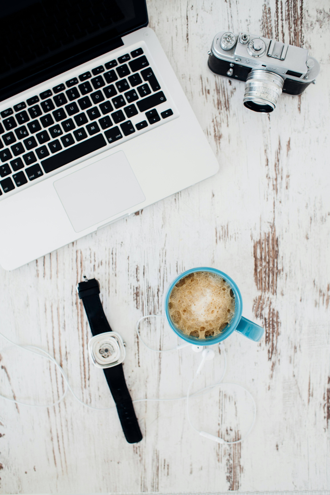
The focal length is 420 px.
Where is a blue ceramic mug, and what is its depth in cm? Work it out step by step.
Pixel: (234, 322)
Edge pixels: (167, 289), (260, 336)
Size in the image = sqrt((260 - 167)^2 + (336 - 289)^2) = 104 px
Physical size ≈ 12.3 cm
Depth = focal length * physical size / size in the image = 420 * 12.3 / 104 = 49.7 cm
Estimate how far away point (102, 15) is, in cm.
51.5
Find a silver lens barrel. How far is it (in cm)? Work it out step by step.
Pixel: (262, 90)
Edge pixels: (255, 111), (269, 71)
Size in the image = sqrt((269 - 255)^2 + (111 - 71)^2) = 42 px
Physical size ≈ 5.3 cm
Depth = focal length * physical size / size in the image = 420 * 5.3 / 42 = 53.0 cm
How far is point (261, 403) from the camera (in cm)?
56.2
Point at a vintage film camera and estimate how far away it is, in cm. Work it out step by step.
Pixel: (262, 67)
Edge pixels: (210, 51), (314, 82)
Size in the image = sqrt((314 - 210)^2 + (82 - 51)^2) = 109 px
Physical size ≈ 13.3 cm
Depth = focal length * physical size / size in the image = 420 * 13.3 / 109 = 51.2 cm
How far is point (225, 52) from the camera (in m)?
0.519
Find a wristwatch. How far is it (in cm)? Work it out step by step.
Pixel: (109, 356)
Edge pixels: (84, 275), (136, 442)
Size in the image = sqrt((136 - 84)^2 + (442 - 275)^2) = 175 px
Physical size ≈ 23.0 cm
Depth = focal length * physical size / size in the image = 420 * 23.0 / 175 = 55.2 cm
